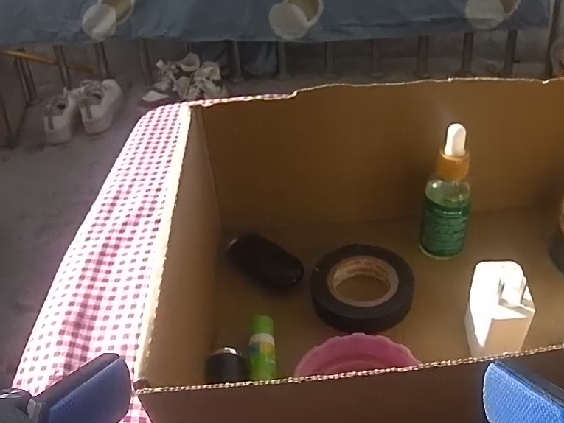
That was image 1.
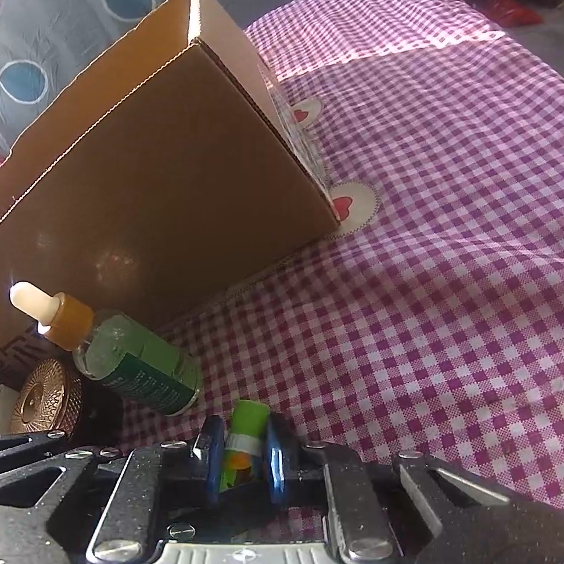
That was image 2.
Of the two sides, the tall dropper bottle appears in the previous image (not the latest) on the right.
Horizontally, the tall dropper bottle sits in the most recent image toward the left.
